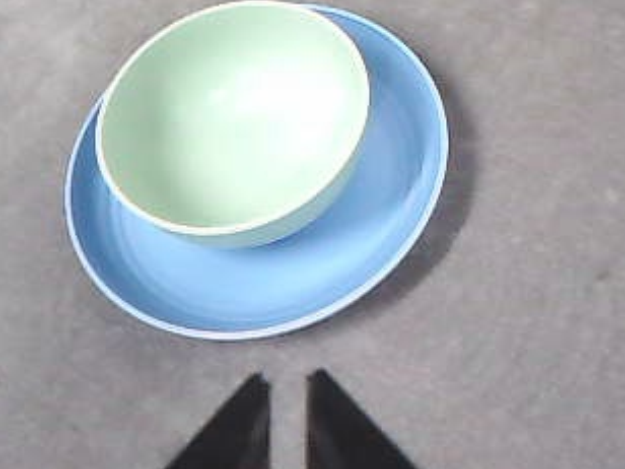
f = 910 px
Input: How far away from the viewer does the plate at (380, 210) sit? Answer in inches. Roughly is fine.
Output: 18 in
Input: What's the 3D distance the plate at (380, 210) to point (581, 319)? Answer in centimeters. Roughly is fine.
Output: 11 cm
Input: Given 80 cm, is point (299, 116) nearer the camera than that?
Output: yep
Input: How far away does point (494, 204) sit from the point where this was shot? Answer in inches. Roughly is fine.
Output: 18 in
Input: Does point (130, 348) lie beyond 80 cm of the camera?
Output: nope
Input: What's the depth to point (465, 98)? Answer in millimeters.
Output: 480 mm
